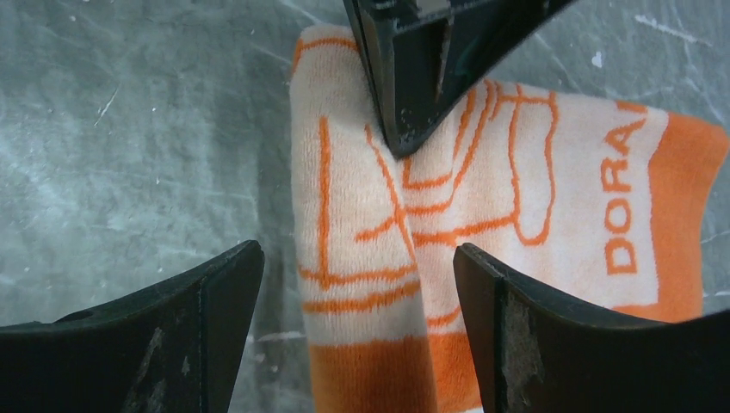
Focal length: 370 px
Camera distance of the towel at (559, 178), in cm? Roughly is fine. Just the number. 22
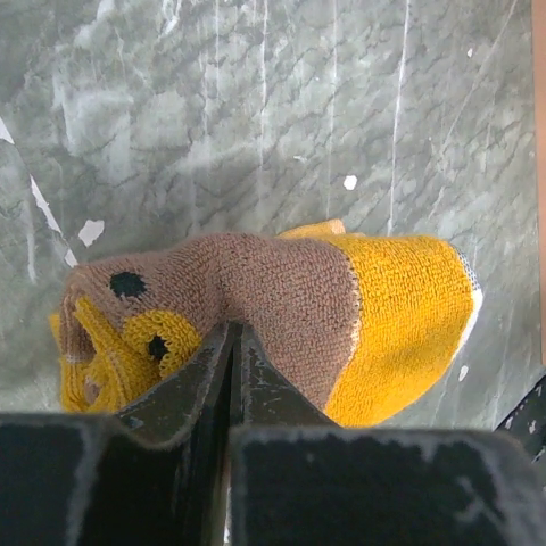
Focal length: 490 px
Camera distance of the cloth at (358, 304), in cm? Roughly is fine. Just the number. 15
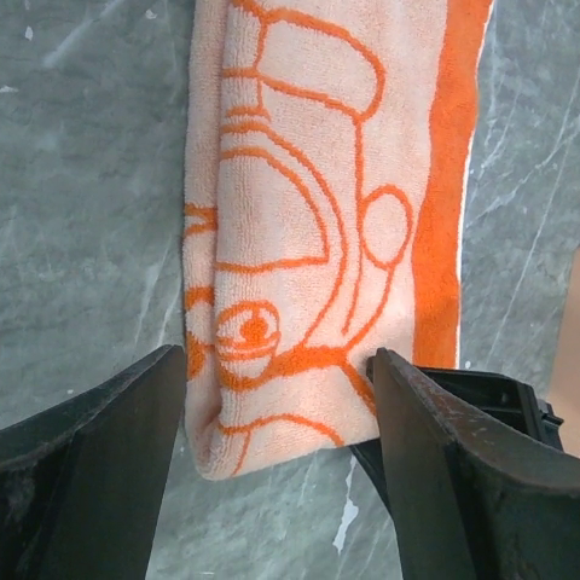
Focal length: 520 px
Camera distance of the orange towel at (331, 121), in cm? Roughly is fine. Just the number. 24
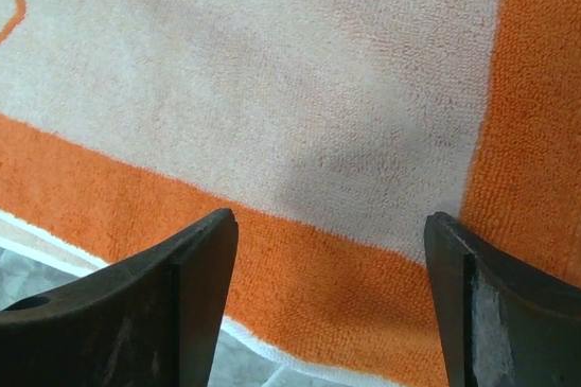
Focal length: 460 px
Camera distance of the towel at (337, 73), in cm? Roughly is fine. Just the number. 16
